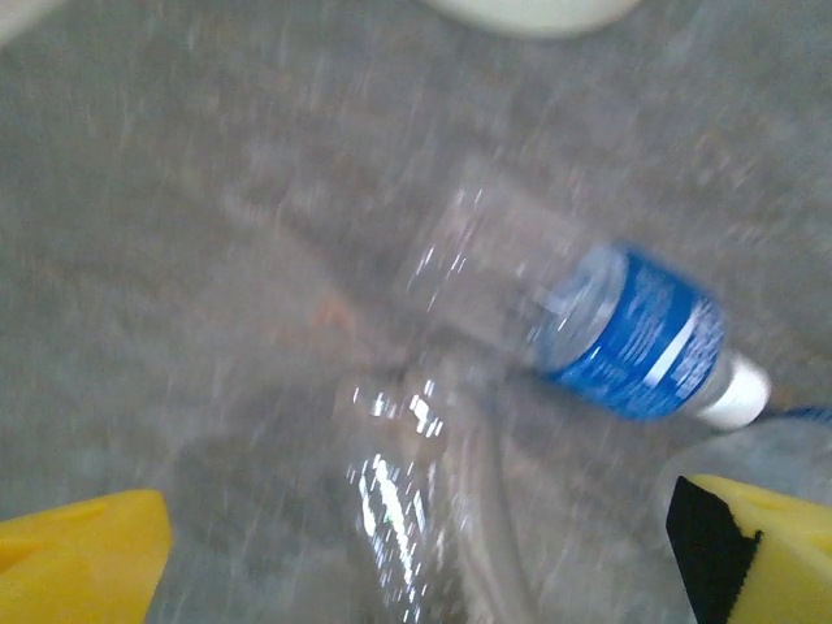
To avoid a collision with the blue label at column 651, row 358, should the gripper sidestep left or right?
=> left
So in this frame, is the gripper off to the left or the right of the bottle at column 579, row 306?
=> left
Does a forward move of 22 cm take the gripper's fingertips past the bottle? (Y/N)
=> Y
